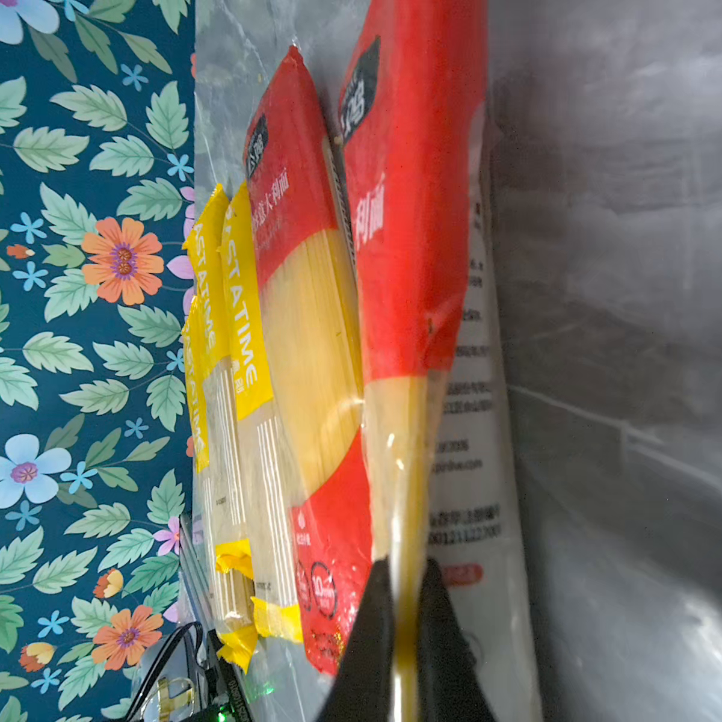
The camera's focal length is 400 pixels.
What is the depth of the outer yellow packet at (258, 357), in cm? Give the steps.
Actual span ≈ 26.8 cm
Endpoints: (242, 184), (286, 638)
Span in the image = √((286 − 242)² + (638 − 184)²) = 456 px
Distance from the camera = focal length × actual span ÷ span in the image = 400 × 26.8 ÷ 456 = 23.5 cm
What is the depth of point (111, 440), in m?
0.550
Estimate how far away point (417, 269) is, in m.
0.077
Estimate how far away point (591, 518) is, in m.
0.110
